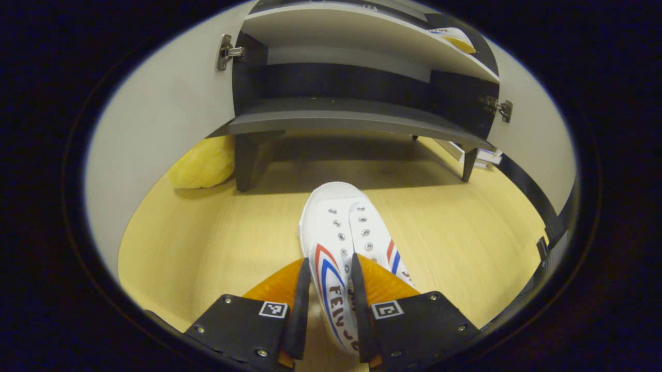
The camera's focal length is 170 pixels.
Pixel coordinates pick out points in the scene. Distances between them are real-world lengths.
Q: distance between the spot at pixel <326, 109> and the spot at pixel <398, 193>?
The straight-line distance between the spot at pixel <326, 109> and the spot at pixel <398, 193> is 18.8 centimeters.
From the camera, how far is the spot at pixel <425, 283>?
The distance from the camera to the spot at pixel <425, 283> is 14.1 centimeters.
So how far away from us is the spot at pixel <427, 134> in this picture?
The distance between the lens and the spot at pixel <427, 134> is 18.8 centimeters.
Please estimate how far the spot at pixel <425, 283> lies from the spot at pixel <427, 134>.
distance from the spot at pixel <425, 283> to the spot at pixel <427, 134> is roughly 22.0 centimeters
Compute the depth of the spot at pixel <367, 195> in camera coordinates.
The estimated depth of the spot at pixel <367, 195> from the camera is 25.5 centimeters.
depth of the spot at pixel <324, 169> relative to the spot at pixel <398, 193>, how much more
The spot at pixel <324, 169> is more remote from the camera than the spot at pixel <398, 193> by 4.1 centimeters.
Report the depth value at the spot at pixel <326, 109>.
Along the camera's viewing axis, the spot at pixel <326, 109> is 20.5 centimeters out.
